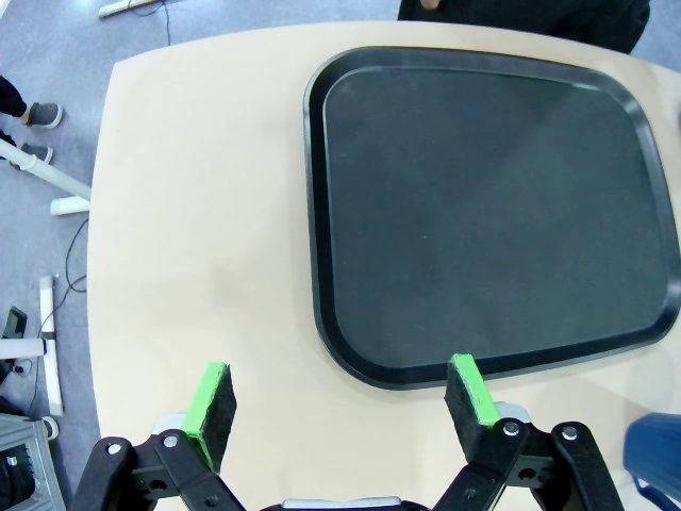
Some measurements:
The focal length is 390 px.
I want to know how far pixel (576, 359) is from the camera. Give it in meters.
I'd estimate 0.251 meters.

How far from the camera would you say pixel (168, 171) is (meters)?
I'd estimate 0.283 meters.

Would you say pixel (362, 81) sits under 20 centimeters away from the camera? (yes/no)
no

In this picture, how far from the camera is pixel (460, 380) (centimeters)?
Roughly 11.8 centimeters from the viewpoint.

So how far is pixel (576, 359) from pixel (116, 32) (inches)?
About 75.2 inches.

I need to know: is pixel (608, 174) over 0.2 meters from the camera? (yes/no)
yes

